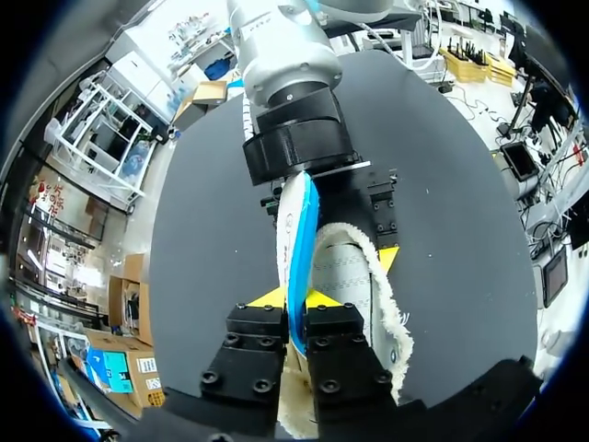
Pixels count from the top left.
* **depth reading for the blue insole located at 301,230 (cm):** 9
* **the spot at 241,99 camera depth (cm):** 45
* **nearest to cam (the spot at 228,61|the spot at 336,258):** spot at 336,258
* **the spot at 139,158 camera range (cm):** 221
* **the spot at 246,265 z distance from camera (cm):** 25
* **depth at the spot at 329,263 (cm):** 20
